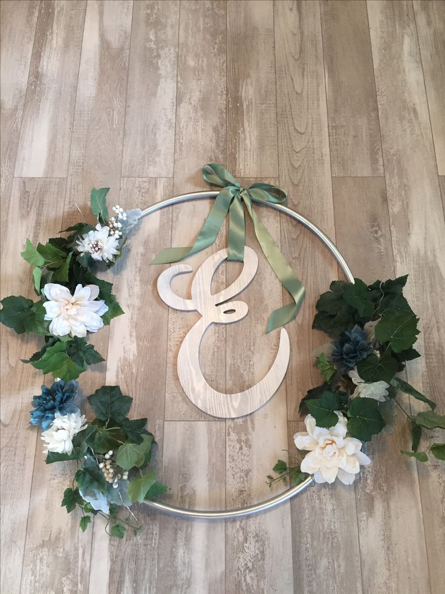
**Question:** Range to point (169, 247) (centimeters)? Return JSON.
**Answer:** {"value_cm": 195.7}

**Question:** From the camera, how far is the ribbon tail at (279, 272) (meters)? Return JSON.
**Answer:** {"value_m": 1.919}

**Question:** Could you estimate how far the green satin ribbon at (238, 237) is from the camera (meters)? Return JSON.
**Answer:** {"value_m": 1.939}

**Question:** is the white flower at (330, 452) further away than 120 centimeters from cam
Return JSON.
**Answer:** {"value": true}

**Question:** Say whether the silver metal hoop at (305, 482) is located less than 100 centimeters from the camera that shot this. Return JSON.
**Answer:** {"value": false}

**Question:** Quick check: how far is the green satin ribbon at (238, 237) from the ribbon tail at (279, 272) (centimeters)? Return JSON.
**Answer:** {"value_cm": 13.3}

